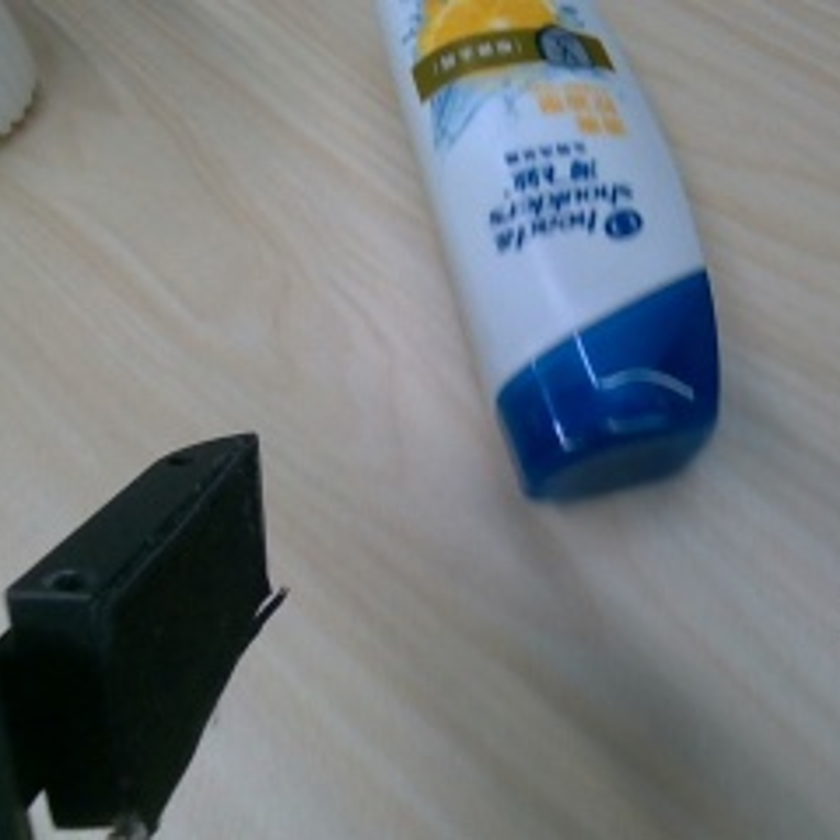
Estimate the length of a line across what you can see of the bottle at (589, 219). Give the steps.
True size ~ 5.5 cm
Endpoints: (450, 259), (685, 192)
Apparent size = sqrt((685 - 450)**2 + (259 - 192)**2) = 244 px
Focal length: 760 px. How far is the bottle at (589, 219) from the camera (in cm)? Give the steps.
Distance = focal length * true size / apparent size = 760 * 5.5 / 244 = 17.1 cm
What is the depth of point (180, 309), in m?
0.204
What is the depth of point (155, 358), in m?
0.197
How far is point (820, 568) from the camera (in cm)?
16.4
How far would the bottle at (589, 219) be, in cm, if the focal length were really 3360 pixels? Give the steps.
Distance = focal length * true size / apparent size = 3360 * 5.5 / 244 = 75.7 cm
